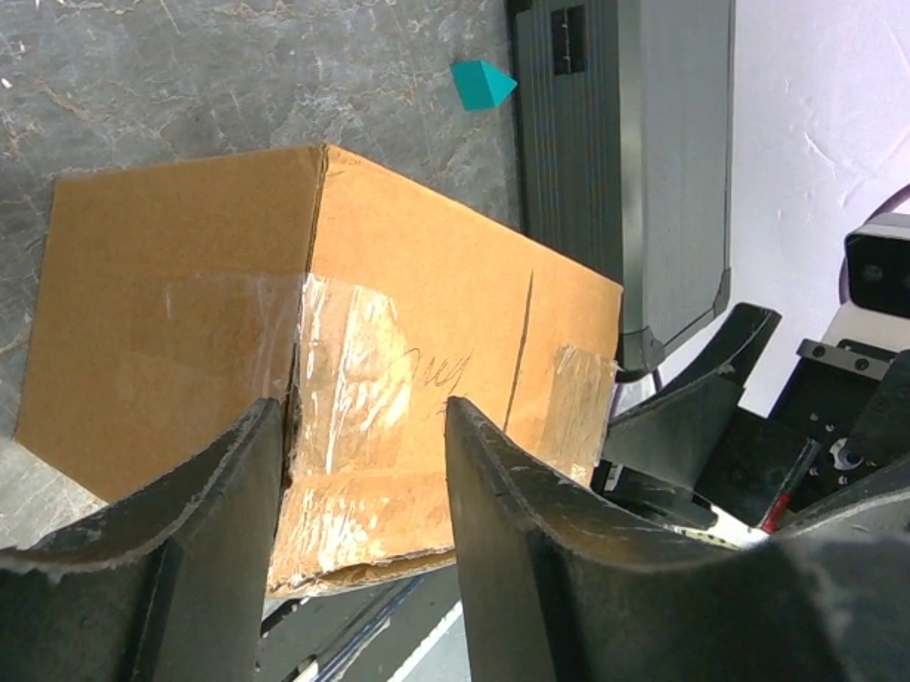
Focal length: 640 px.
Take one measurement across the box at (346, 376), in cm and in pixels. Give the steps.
Real size ≈ 24.6 cm
Edges: (34, 325), (605, 420)
Size in pixels = sqrt((605 - 34)^2 + (420 - 325)^2) = 579 px
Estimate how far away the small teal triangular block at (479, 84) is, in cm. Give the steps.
Real size ≈ 4.1 cm
Edges: (457, 87), (514, 81)
Size in pixels = sqrt((514 - 457)^2 + (87 - 81)^2) = 57 px
Distance = focal length * real size / size in pixels = 640 * 4.1 / 57 = 46.0 cm
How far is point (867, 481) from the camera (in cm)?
22.4
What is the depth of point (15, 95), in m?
0.24
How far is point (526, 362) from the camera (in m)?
0.23
